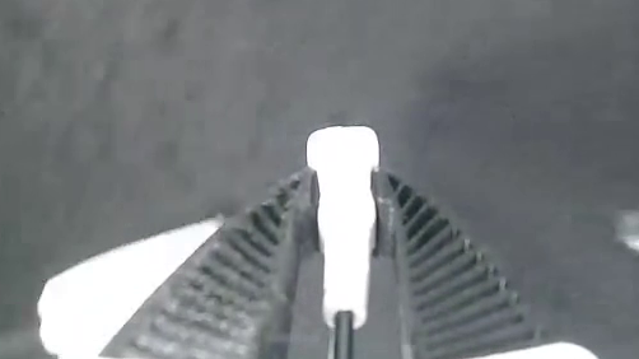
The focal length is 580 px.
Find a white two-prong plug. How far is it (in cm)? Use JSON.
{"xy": [344, 197], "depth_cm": 12.4}
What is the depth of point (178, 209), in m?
0.168
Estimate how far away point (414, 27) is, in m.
0.160
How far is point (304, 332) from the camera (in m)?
0.166
